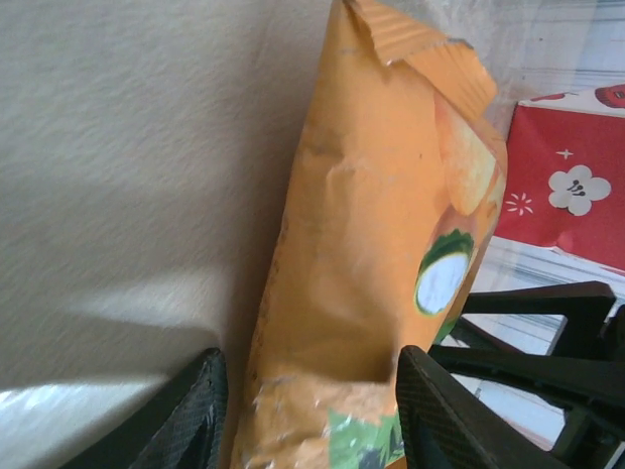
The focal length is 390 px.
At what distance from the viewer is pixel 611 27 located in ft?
1.952

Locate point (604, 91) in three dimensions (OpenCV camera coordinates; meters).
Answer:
(0.221, -0.108, 0.296)

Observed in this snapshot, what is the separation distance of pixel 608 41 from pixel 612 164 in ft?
1.546

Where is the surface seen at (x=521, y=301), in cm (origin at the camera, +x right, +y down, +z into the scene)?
(11.3, 3.6, 21.3)

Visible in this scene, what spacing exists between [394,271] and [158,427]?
0.055 metres

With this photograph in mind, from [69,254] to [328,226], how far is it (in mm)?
45

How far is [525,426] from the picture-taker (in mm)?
740

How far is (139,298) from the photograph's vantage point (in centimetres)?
7.4

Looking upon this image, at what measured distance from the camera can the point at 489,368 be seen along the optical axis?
0.151 m

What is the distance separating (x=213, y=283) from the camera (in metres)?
0.089

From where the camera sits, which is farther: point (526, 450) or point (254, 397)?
point (254, 397)

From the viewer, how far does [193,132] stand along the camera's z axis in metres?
0.073

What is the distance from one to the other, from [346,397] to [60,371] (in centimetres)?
5.8

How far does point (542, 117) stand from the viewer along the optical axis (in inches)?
11.58

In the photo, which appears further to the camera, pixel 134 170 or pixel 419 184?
pixel 419 184

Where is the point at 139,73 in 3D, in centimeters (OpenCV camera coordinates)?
(-2.8, -2.6, 6.2)

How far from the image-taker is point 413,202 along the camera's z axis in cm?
9.0

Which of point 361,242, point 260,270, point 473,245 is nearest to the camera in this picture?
point 361,242

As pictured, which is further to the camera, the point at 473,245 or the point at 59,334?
the point at 473,245

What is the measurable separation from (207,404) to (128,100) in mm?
62

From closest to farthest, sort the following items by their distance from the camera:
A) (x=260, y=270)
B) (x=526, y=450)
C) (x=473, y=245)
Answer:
1. (x=526, y=450)
2. (x=260, y=270)
3. (x=473, y=245)

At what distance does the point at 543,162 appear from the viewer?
30.0cm

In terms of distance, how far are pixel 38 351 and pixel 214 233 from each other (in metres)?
0.037
